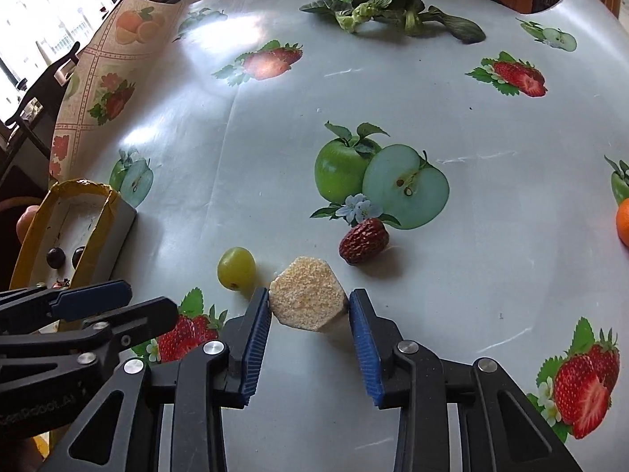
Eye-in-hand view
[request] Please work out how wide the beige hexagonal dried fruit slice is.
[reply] Around 3.2cm across.
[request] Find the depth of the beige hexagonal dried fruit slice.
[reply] 11.8cm from the camera.
